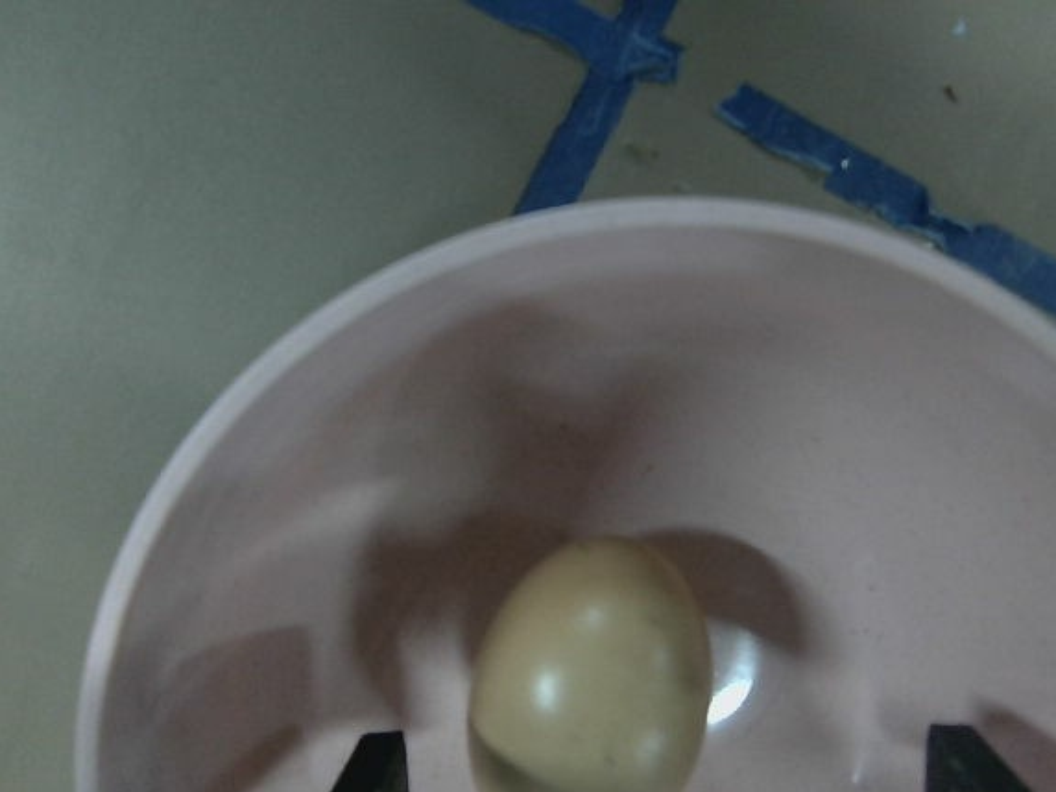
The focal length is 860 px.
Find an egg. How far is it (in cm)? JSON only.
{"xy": [591, 691], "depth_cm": 13.9}
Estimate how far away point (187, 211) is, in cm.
16.5
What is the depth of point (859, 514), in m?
0.162
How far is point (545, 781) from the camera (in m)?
0.142
